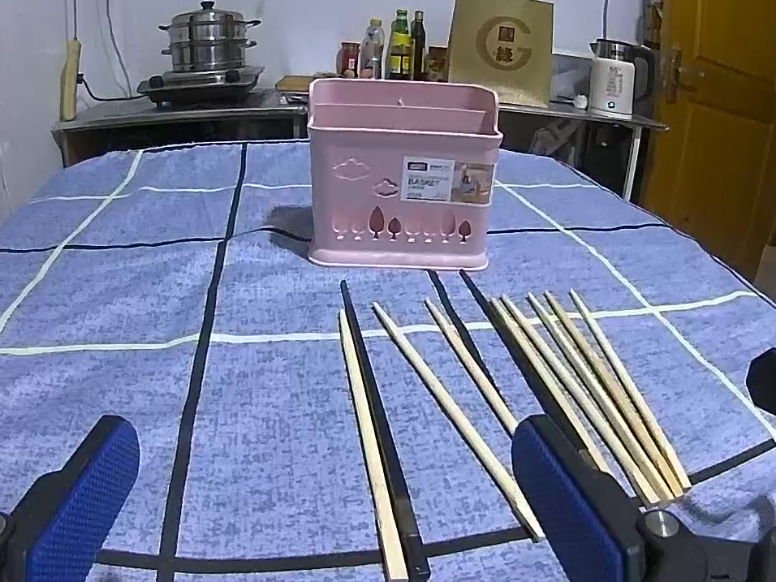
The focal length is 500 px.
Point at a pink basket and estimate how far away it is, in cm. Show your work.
Pixel: (400, 175)
Edges: (310, 171), (493, 177)
Size in pixels = √((493 - 310)² + (177 - 171)²) = 183 px
Real size ≈ 13.9 cm
Depth = focal length × real size / size in pixels = 500 × 13.9 / 183 = 38.0 cm
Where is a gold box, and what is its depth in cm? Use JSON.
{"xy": [502, 48], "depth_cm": 118.9}
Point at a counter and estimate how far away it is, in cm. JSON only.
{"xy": [7, 362], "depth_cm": 26.8}
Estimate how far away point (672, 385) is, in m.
0.250
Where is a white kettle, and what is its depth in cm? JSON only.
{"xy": [614, 78], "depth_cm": 119.9}
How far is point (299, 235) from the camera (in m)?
0.446
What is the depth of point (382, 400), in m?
0.256
